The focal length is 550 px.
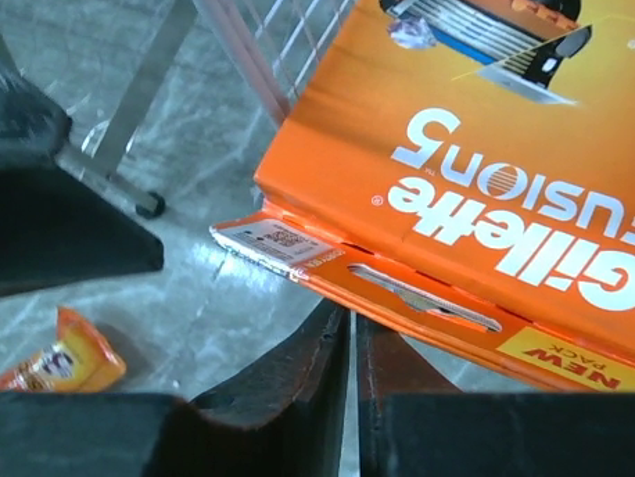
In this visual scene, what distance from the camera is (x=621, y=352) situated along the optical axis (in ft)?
0.33

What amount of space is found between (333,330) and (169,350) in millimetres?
345

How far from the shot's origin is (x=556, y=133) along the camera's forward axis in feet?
0.37

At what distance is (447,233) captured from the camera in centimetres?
11.4

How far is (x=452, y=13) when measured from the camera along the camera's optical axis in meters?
0.13

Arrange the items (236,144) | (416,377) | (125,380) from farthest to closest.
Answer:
1. (236,144)
2. (125,380)
3. (416,377)

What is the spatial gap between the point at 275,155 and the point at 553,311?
0.07 metres

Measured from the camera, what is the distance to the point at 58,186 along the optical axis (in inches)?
8.65

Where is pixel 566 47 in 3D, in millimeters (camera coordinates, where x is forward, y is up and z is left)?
(120, 44, -57)

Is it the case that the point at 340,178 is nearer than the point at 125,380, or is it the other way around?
the point at 340,178

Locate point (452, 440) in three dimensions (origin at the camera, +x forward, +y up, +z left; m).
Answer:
(0.033, -0.012, -0.008)

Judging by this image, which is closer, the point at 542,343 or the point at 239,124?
the point at 542,343

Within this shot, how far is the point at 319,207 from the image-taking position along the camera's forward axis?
0.411 feet

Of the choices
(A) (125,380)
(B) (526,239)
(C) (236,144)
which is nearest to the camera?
(B) (526,239)

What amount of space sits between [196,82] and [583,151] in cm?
43.4

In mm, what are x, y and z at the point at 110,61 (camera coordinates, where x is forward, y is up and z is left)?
(527, 165, 193)

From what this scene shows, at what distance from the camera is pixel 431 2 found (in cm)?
13.3

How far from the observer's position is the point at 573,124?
11.4cm

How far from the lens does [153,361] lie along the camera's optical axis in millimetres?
430

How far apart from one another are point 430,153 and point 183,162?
382 millimetres

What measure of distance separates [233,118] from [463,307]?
1.298ft

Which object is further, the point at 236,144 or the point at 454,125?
the point at 236,144

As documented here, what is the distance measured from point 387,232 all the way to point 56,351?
0.36m
